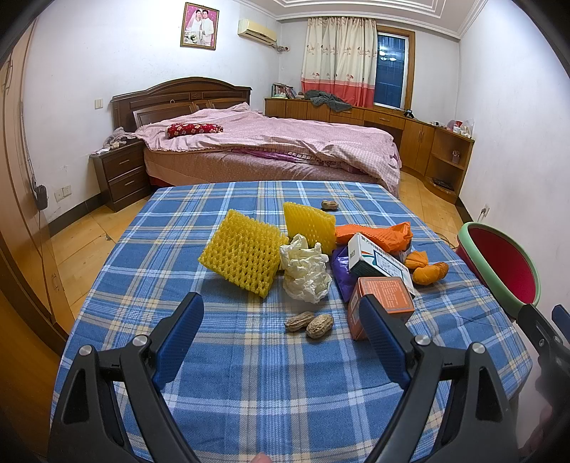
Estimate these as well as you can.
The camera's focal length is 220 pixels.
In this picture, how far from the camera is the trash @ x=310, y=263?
8.6 inches

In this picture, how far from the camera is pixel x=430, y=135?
84.1 inches

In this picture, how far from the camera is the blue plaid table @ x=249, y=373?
6.0 inches

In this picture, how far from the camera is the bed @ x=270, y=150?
42.0 inches

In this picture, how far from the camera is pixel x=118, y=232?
48.2 inches

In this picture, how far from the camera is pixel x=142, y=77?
54.1 inches

